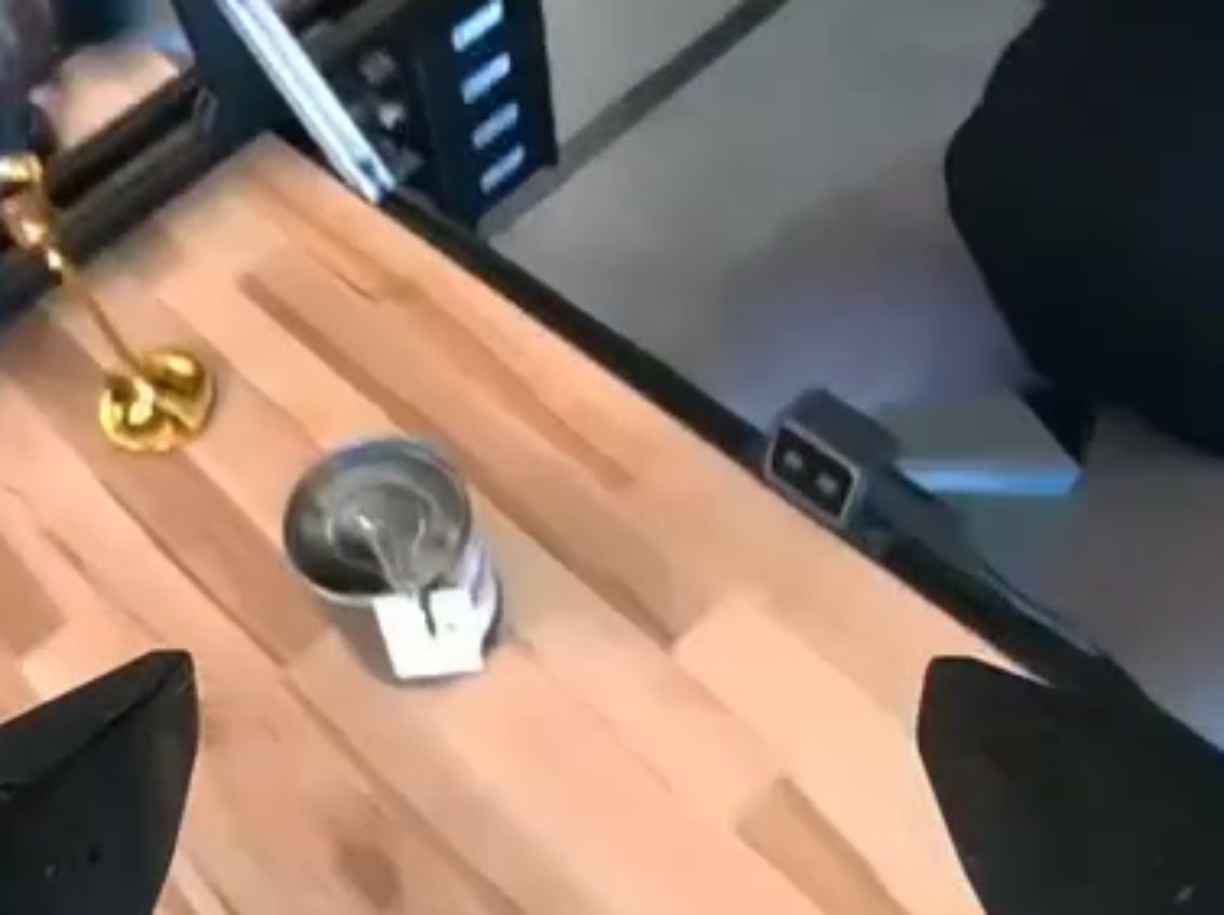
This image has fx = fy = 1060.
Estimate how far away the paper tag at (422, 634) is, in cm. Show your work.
Physical span ≈ 4.0 cm
Endpoints: (384, 639), (484, 628)
Apparent span = sqrt((484 - 384)^2 + (639 - 628)^2) = 101 px
Depth = focal length * physical span / apparent span = 1060 * 4.0 / 101 = 42.0 cm
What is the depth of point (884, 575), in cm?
46.8
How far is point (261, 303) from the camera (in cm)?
61.5
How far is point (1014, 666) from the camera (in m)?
0.440
